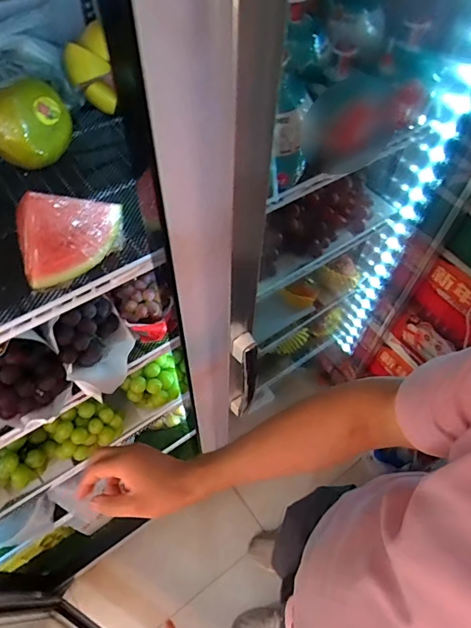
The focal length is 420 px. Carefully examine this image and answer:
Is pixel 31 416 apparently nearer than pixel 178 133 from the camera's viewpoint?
No

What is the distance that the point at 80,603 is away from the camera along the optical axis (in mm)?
1255

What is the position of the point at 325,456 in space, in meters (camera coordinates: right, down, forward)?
(0.106, 0.168, 0.494)

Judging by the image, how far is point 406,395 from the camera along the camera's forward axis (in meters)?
0.403

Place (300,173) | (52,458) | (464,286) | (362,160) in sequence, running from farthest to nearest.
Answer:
(464,286) > (52,458) > (362,160) > (300,173)

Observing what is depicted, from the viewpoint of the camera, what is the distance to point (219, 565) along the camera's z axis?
4.660ft

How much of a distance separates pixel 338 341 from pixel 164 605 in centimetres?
101.7

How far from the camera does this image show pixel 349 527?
0.495 m

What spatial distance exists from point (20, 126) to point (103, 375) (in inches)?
14.80

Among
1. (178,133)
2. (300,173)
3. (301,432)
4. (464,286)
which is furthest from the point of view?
(464,286)

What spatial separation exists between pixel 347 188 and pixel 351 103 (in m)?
0.234

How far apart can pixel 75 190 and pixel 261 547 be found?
4.188ft

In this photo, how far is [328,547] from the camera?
1.623 ft

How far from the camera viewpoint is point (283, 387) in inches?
59.22

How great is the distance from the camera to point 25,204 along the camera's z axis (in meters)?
0.455

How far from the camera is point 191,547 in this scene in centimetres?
141.4

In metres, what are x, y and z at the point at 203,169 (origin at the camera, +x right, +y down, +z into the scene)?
(-0.033, -0.151, 0.436)

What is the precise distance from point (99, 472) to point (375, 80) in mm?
629

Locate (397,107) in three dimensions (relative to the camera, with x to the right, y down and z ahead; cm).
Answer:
(25.3, -32.2, 65.4)

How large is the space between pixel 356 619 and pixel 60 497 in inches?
30.00

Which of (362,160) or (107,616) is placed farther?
(107,616)

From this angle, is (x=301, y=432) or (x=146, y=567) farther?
(x=146, y=567)

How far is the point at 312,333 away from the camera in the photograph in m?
1.307
